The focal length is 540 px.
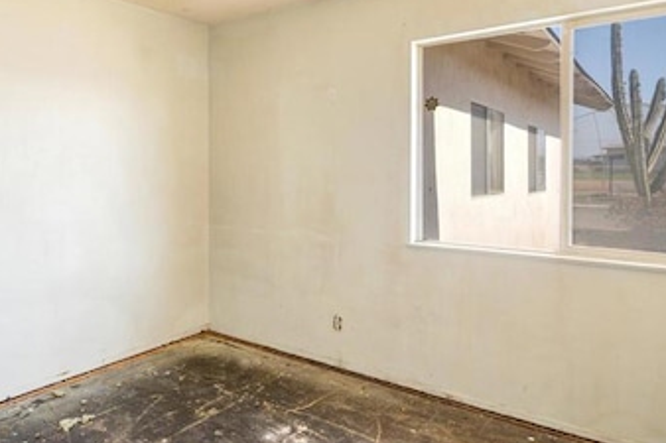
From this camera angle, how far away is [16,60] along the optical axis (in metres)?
2.85

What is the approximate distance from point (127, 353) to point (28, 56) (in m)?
2.20

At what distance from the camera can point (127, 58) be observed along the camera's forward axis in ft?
11.8

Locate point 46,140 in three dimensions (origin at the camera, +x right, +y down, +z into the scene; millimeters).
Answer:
(-1819, -505, 3079)

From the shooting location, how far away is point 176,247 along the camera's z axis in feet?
13.7

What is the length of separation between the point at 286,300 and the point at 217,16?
2273 millimetres

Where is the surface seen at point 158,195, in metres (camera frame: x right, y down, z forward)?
(-1.36, -0.20, 3.97)

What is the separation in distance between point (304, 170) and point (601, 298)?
189cm

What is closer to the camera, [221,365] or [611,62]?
[611,62]

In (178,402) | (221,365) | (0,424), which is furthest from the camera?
(221,365)

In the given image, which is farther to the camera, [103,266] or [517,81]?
[517,81]

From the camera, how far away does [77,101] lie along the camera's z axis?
3.26 meters

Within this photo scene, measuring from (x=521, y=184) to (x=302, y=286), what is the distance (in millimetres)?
1943

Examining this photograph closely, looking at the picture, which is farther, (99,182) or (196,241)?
(196,241)

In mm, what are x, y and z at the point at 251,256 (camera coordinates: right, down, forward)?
(-679, 275, 4262)

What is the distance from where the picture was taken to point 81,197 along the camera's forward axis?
132 inches

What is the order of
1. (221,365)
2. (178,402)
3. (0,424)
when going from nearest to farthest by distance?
1. (0,424)
2. (178,402)
3. (221,365)

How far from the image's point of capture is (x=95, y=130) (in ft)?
11.2

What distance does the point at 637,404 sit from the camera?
10.1 feet

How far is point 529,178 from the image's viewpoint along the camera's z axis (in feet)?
14.9

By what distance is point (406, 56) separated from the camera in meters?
3.49

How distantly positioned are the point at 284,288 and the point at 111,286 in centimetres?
128

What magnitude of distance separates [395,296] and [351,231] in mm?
502
